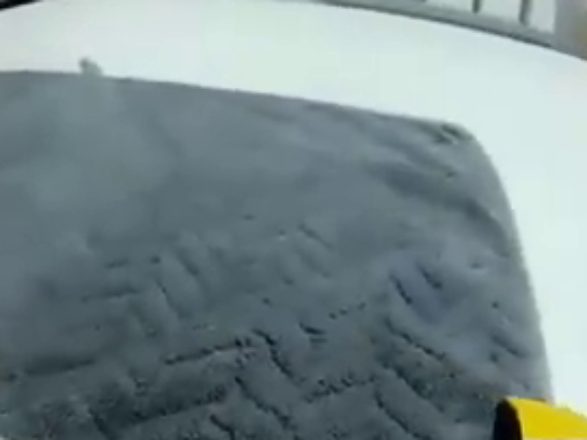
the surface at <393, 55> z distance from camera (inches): 23
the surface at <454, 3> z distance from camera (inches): 80
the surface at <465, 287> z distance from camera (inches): 7
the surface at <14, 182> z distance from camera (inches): 9
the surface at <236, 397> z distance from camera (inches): 5
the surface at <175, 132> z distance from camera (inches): 12
